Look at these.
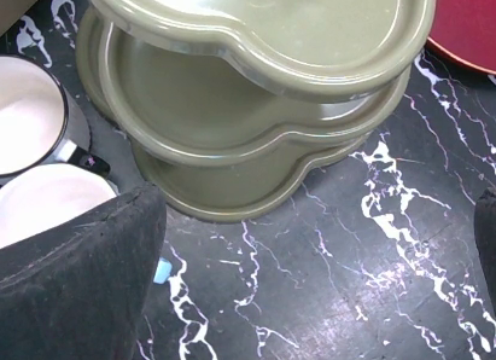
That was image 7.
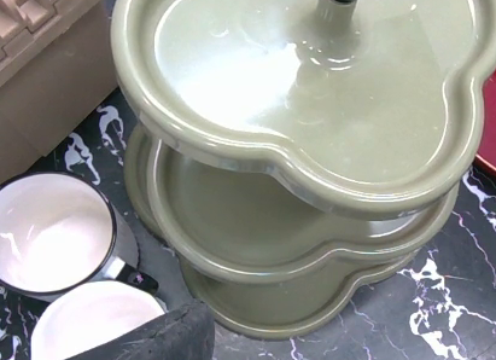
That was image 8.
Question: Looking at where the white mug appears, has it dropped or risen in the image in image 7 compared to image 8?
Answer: risen

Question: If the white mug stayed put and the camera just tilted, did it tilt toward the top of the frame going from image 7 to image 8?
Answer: yes

